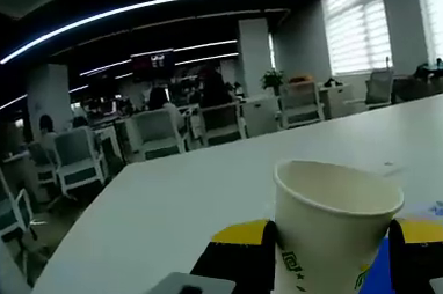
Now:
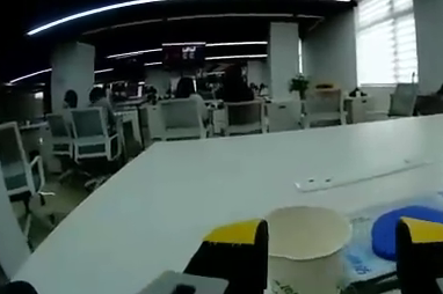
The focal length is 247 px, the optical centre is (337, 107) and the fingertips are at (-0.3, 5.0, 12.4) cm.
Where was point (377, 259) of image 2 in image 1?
out of view
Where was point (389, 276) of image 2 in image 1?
out of view
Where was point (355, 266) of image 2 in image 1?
out of view
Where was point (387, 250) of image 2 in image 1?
out of view
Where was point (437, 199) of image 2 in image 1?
[430, 216]
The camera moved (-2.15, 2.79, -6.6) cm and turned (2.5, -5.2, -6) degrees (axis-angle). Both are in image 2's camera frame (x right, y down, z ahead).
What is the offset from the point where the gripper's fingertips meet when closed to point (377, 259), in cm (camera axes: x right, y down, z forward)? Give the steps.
Match in image 1: out of view, so can't triangulate
Estimated depth ≈ 21.0 cm
Right of the camera ≈ 4.0 cm
Down from the camera ≈ 15.2 cm
Offset = (right, down, depth) - fingertips = (4.0, 15.2, 21.0) - (-0.3, 5.0, 12.4) = (4.3, 10.2, 8.6) cm
Between the fingers? no
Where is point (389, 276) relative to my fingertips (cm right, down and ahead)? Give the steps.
Match in image 1: out of view, so can't triangulate
Estimated depth ≈ 17.9 cm
Right of the camera ≈ 4.6 cm
Down from the camera ≈ 15.1 cm
Offset = (right, down, depth) - fingertips = (4.6, 15.1, 17.9) - (-0.3, 5.0, 12.4) = (4.9, 10.1, 5.5) cm
Between the fingers? no
